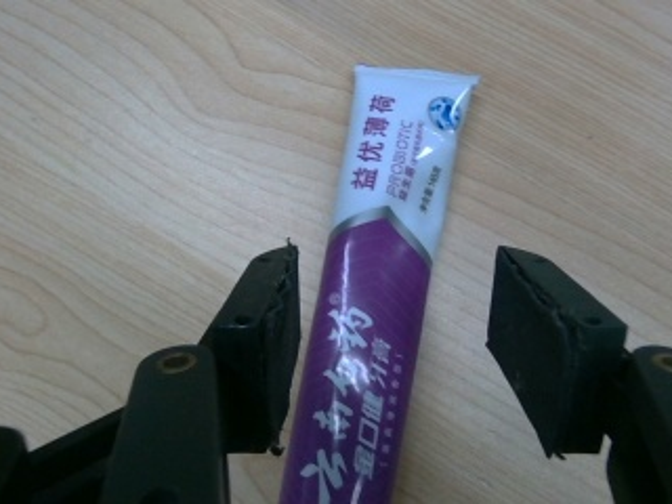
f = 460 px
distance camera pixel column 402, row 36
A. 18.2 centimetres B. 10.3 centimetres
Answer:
A.
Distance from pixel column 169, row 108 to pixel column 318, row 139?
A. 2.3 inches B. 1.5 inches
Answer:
A.
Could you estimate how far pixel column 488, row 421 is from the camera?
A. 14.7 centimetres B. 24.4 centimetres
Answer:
A.
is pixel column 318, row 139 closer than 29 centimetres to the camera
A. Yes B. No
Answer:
A.
